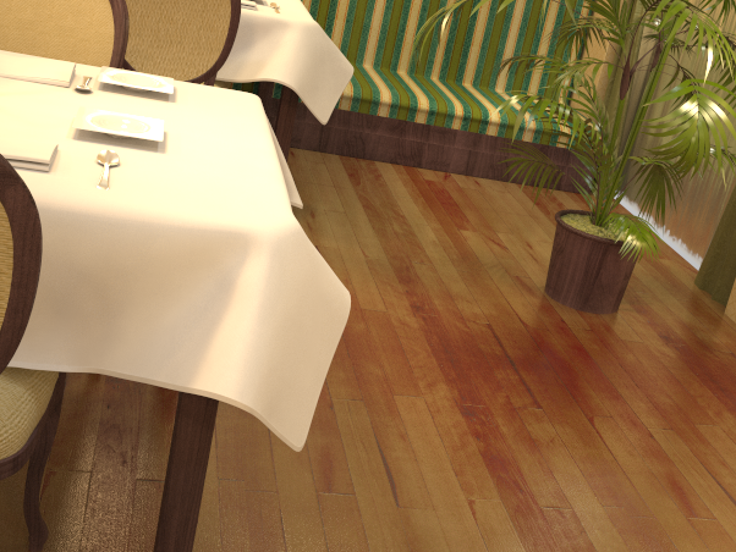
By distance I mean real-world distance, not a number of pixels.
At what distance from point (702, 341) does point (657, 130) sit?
1.83 meters

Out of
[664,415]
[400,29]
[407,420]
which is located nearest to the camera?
[407,420]

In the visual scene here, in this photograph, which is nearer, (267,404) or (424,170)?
(267,404)

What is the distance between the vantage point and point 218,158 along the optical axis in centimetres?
208

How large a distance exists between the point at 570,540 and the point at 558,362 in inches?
40.6

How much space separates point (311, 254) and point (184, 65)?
210cm

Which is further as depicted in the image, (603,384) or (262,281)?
(603,384)

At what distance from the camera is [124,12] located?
2.94m

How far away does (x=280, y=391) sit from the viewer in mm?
1727

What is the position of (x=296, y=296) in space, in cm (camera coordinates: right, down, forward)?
(-11, 3, 177)

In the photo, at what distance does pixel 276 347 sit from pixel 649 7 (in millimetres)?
2196

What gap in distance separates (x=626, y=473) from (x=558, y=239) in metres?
1.30

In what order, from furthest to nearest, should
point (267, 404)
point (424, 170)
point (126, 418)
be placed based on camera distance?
point (424, 170), point (126, 418), point (267, 404)

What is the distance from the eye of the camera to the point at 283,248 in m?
1.76

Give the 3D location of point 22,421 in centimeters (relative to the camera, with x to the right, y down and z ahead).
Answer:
(-51, 22, 168)

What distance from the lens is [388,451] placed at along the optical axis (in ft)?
8.88

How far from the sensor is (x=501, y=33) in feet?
19.3

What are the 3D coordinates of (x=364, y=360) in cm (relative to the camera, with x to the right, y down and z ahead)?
(-1, 25, 317)

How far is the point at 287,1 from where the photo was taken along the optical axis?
177 inches

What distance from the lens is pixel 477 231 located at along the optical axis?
462cm

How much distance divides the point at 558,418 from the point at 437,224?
5.50 feet

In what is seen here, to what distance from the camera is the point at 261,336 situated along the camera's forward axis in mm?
1670

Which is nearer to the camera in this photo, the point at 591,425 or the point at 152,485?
the point at 152,485
